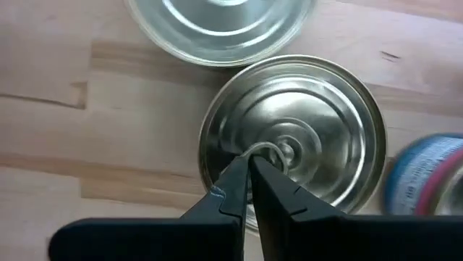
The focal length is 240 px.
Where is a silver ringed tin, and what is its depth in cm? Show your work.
Pixel: (293, 141)
Edge pixels: (206, 112), (386, 144)
Apparent size = √((386 − 206)² + (144 − 112)²) = 183 px
Physical size ≈ 9.7 cm
Distance = focal length × physical size ÷ apparent size = 240 × 9.7 ÷ 183 = 12.7 cm
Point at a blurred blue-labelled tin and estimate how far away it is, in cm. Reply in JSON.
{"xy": [427, 177], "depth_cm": 12.2}
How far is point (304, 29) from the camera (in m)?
0.139
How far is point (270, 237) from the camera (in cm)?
7.7
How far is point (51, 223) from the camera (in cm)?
15.4
